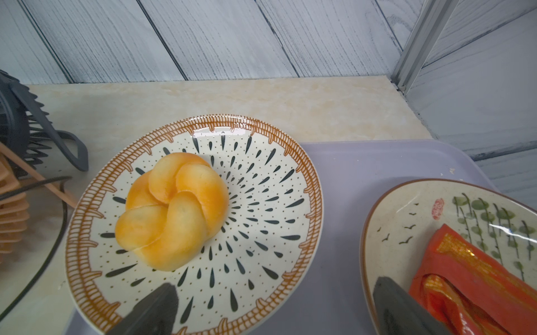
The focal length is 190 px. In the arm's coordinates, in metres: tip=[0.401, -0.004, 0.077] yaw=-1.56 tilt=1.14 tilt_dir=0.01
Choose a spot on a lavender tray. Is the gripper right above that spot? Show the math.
Lavender tray: at (343, 174)
Going straight down, the gripper lands at: (267, 297)
Error right in the image ≈ 0.086 m
Error up in the image ≈ 0.119 m
Image right, in the arm's axes = (cos(yaw), sin(yaw)) = (cos(-1.56), sin(-1.56)) = (0.011, -1.000)
Image up, in the arm's axes = (-sin(yaw), cos(yaw)) = (1.000, 0.011)
Move = error right × image right + error up × image up = 0.086 × (0.011, -1.000) + 0.119 × (1.000, 0.011) = (0.120, -0.085) m
New position = tip + move = (0.401, -0.004) + (0.120, -0.085) = (0.521, -0.089) m
Distance to move = √(0.120² + (-0.085)²) = 0.147 m
Lined up (within 0.02 m)? 0.147 ≥ 0.02, so no
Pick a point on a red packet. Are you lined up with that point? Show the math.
Red packet: at (465, 275)
Going straight down, the gripper lands at: (267, 297)
Error right in the image ≈ 0.138 m
Error up in the image ≈ 0.014 m
Image right, in the arm's axes = (cos(yaw), sin(yaw)) = (cos(-1.56), sin(-1.56)) = (0.011, -1.000)
Image up, in the arm's axes = (-sin(yaw), cos(yaw)) = (1.000, 0.011)
Move = error right × image right + error up × image up = 0.138 × (0.011, -1.000) + 0.014 × (1.000, 0.011) = (0.016, -0.138) m
New position = tip + move = (0.401, -0.004) + (0.016, -0.138) = (0.417, -0.142) m
Distance to move = √(0.016² + (-0.138)²) = 0.139 m
Lined up (within 0.02 m)? 0.139 ≥ 0.02, so no
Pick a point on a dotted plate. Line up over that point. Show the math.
Dotted plate: at (261, 220)
Going straight down, the gripper lands at: (267, 297)
Error right in the image ≈ -0.005 m
Error up in the image ≈ 0.060 m
Image right, in the arm's axes = (cos(yaw), sin(yaw)) = (cos(-1.56), sin(-1.56)) = (0.011, -1.000)
Image up, in the arm's axes = (-sin(yaw), cos(yaw)) = (1.000, 0.011)
Move = error right × image right + error up × image up = -0.005 × (0.011, -1.000) + 0.060 × (1.000, 0.011) = (0.060, 0.006) m
New position = tip + move = (0.401, -0.004) + (0.060, 0.006) = (0.461, 0.002) m
Distance to move = √(0.060² + 0.006²) = 0.060 m
Lined up before the move (within 0.02 m)? 0.060 ≥ 0.02, so no
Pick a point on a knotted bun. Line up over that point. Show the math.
Knotted bun: at (171, 212)
Going straight down, the gripper lands at: (267, 297)
Error right in the image ≈ -0.072 m
Error up in the image ≈ 0.050 m
Image right, in the arm's axes = (cos(yaw), sin(yaw)) = (cos(-1.56), sin(-1.56)) = (0.011, -1.000)
Image up, in the arm's axes = (-sin(yaw), cos(yaw)) = (1.000, 0.011)
Move = error right × image right + error up × image up = -0.072 × (0.011, -1.000) + 0.050 × (1.000, 0.011) = (0.049, 0.073) m
New position = tip + move = (0.401, -0.004) + (0.049, 0.073) = (0.450, 0.069) m
Distance to move = √(0.049² + 0.073²) = 0.088 m
Lined up before the move (within 0.02 m)? 0.088 ≥ 0.02, so no
